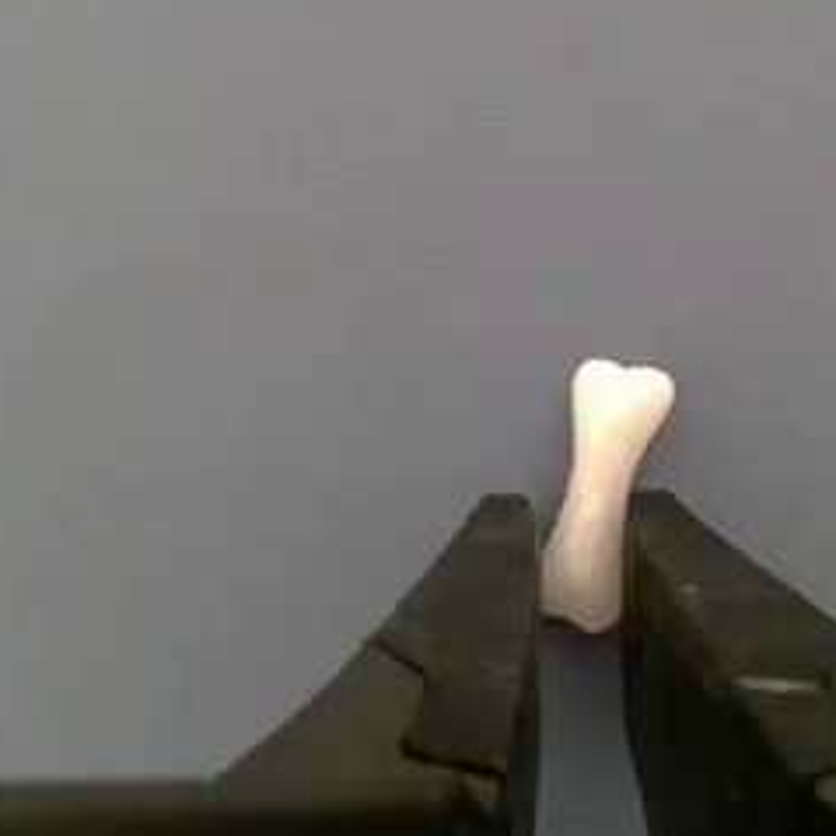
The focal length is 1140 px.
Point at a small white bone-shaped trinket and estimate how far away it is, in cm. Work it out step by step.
Position in the image: (624, 397)
Edges: (567, 619), (628, 368)
Span in the image = √((628 - 567)² + (619 - 368)²) = 258 px
Actual span ≈ 2.4 cm
Depth = focal length · actual span / span in the image = 1140 · 2.4 / 258 = 10.6 cm
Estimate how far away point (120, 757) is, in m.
0.105
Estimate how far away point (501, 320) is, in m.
0.109
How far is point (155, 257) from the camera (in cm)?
11.2
